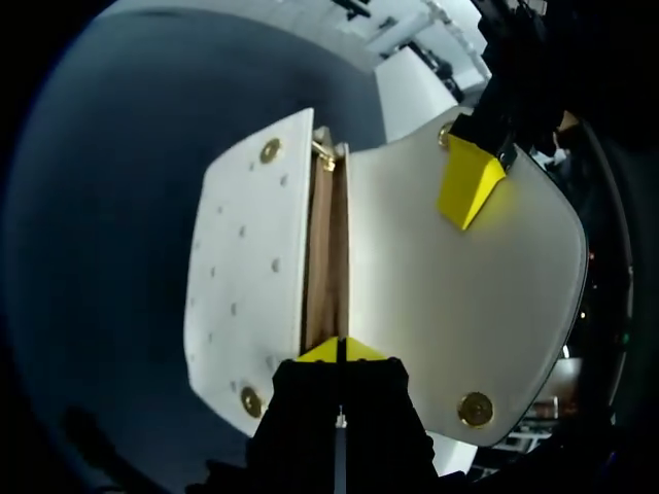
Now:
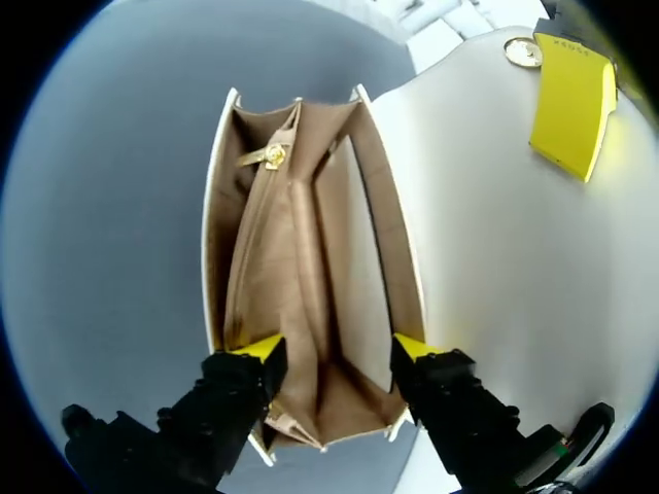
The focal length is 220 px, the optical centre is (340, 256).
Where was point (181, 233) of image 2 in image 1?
[186, 252]
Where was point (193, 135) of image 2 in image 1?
[191, 168]
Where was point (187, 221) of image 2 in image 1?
[190, 243]
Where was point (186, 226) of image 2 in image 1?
[190, 247]
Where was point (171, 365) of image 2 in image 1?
[177, 365]
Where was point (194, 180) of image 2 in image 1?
[194, 208]
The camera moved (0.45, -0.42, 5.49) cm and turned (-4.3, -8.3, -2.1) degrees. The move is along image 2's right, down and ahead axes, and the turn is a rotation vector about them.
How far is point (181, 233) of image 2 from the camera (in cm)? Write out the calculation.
In image 1: (186, 252)
Lens distortion: too large to triangulate
Estimated depth ~ 14.8 cm
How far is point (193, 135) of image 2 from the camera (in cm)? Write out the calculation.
In image 1: (191, 168)
Lens distortion: too large to triangulate
Estimated depth ~ 14.9 cm
